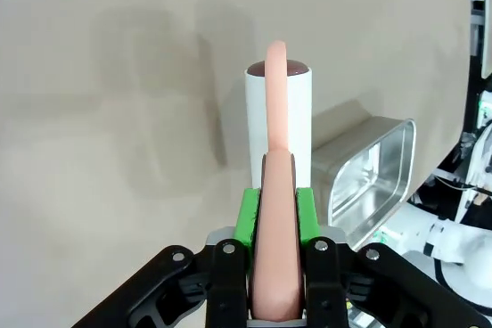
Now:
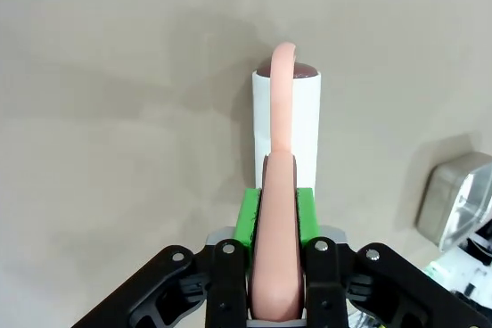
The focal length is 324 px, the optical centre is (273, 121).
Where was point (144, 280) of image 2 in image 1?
on the gripper
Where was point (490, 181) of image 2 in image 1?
[403, 148]
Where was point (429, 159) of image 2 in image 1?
hidden
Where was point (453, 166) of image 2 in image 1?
[326, 154]
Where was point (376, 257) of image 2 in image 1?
on the gripper
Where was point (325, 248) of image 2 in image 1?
on the gripper
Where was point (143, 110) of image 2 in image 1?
out of view
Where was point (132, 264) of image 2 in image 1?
out of view
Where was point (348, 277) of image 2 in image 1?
on the gripper
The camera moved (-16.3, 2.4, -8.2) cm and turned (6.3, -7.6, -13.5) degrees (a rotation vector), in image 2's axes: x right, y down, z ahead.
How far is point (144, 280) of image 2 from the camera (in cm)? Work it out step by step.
Same point in image 1: it moves with the camera, so can't triangulate
Depth ≈ 8.7 cm
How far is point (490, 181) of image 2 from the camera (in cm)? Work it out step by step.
Same point in image 1: (403, 148)
Lens distortion: too large to triangulate
Depth ≈ 46.5 cm
